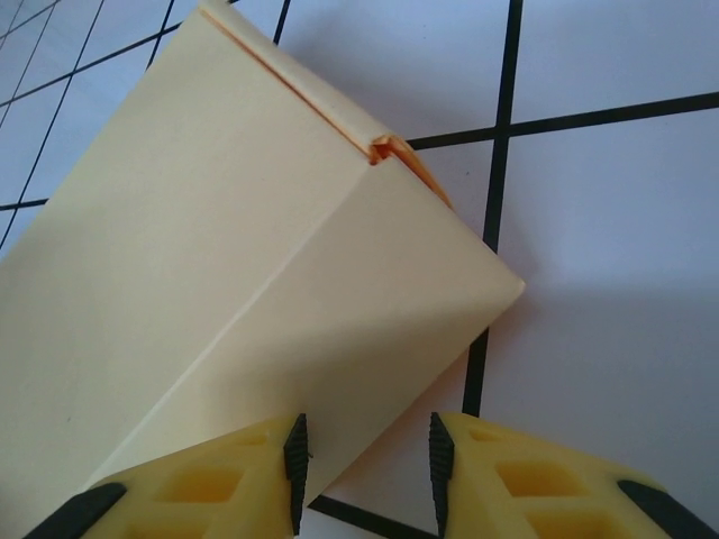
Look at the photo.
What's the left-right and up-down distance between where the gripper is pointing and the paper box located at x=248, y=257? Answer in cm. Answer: 2.4 to the left / 3.5 up
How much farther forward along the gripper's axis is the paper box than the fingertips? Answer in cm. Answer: 1.3
